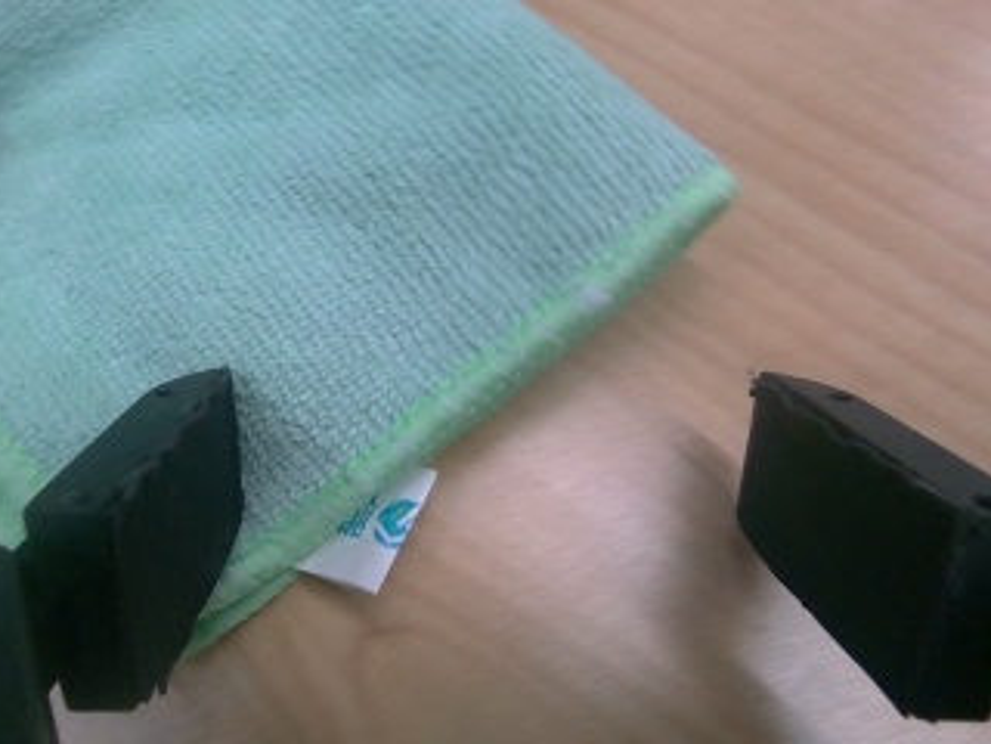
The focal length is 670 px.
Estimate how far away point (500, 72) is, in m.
0.101
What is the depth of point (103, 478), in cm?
6.3
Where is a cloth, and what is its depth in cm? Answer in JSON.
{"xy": [339, 196], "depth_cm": 10.1}
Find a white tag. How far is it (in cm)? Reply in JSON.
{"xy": [354, 559], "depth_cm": 9.7}
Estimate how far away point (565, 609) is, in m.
0.099
